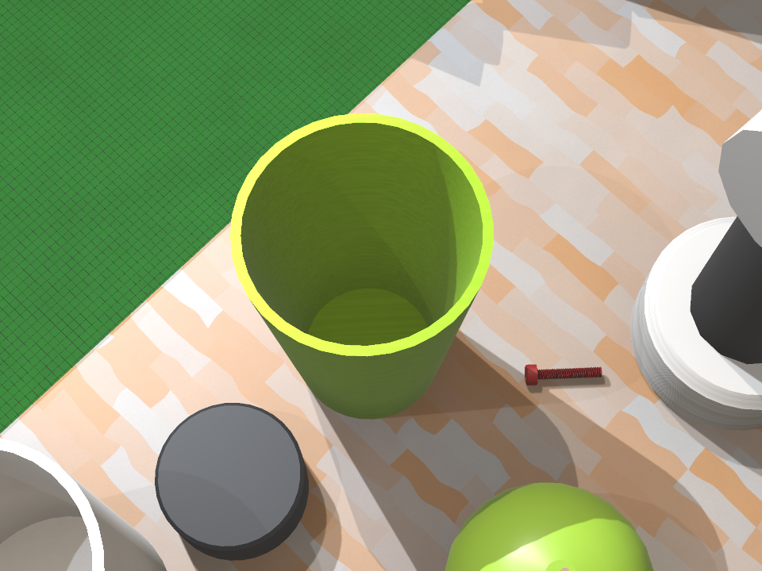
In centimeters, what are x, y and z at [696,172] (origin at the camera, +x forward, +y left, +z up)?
(48.1, -12.3, 4.4)

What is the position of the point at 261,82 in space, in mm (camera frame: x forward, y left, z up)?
(1379, 133, 227)

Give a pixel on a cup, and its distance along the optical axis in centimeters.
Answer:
(363,255), 43.7 centimeters

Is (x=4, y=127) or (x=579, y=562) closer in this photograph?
(x=579, y=562)

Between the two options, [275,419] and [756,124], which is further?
[275,419]

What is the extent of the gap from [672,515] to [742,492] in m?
0.026

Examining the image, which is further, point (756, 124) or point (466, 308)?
point (466, 308)

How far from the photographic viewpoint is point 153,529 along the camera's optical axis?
17.10 inches

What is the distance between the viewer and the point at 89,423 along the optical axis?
448mm

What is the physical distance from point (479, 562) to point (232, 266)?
0.513 ft

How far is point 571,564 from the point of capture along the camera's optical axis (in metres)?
0.368

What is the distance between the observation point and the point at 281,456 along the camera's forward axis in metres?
0.417

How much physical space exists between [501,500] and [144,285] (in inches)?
37.45

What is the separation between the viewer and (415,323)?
17.94 inches

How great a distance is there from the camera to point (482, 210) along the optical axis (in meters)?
0.351

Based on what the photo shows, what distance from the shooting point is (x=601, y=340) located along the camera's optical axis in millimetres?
457

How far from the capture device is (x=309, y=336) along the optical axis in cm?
33.9
